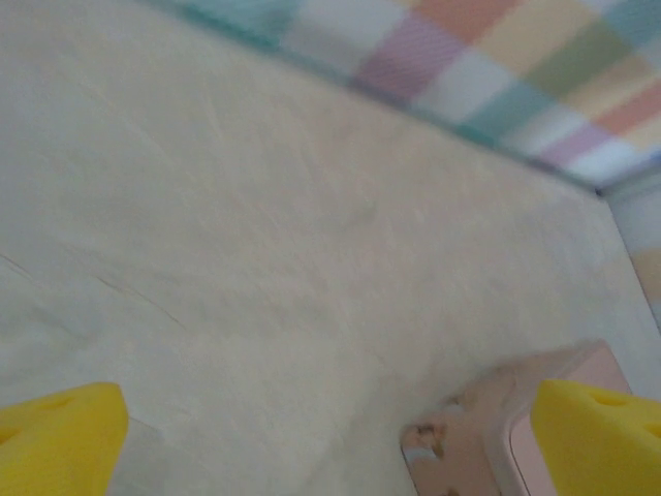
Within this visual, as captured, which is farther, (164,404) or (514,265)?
(514,265)

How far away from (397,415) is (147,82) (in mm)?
292

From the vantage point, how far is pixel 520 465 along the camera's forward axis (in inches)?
8.57

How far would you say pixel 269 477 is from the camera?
0.226 meters

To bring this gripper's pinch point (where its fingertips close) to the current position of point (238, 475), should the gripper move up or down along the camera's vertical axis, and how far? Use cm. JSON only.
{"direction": "down", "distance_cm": 8.7}

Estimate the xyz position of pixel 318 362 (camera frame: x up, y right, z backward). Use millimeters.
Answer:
(-75, -4, -271)

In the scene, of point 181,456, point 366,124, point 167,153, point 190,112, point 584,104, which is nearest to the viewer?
point 181,456

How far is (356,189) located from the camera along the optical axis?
0.355m

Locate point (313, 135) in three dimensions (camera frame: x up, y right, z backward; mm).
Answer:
(97, -10, -348)

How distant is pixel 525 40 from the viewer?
0.414 m

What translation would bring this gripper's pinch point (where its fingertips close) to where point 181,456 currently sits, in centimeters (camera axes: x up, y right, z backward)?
(-7.1, -7.4, -11.3)

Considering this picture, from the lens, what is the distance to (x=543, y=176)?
0.600 meters

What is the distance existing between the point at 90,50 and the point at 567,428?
1.038ft

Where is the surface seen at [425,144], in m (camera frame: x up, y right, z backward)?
(0.115, 0.110, -0.443)

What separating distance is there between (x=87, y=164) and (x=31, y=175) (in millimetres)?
28

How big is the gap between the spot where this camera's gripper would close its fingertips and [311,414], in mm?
176

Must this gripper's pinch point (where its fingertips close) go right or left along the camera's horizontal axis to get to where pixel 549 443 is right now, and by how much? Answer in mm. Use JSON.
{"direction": "right", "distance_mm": 48}

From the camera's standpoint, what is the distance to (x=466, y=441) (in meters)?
0.238

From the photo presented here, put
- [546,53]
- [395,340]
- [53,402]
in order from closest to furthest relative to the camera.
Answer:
[53,402] < [395,340] < [546,53]

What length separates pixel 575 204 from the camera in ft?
2.068

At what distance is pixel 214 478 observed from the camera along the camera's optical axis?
0.211 m

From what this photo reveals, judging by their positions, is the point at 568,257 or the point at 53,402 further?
the point at 568,257

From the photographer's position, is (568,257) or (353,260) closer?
(353,260)

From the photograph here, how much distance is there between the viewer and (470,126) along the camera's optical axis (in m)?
0.534

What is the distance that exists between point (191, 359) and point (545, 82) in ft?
1.608

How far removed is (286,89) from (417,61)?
0.160 meters

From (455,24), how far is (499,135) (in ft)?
0.709
